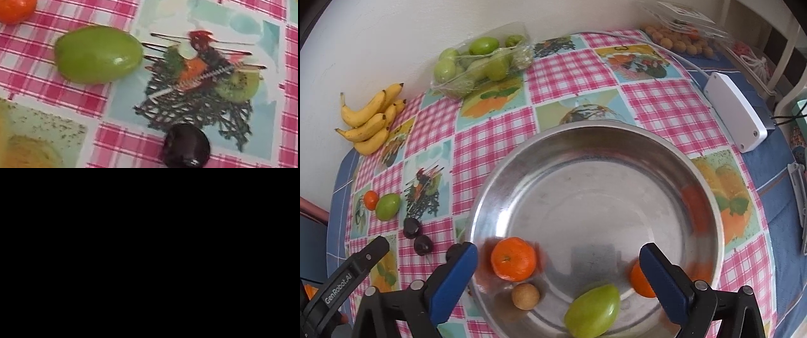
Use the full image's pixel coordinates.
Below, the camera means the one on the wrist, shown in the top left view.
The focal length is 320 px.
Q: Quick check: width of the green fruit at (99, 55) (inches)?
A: Approx. 1.4 in
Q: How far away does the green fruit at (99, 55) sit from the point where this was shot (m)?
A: Approx. 0.185 m
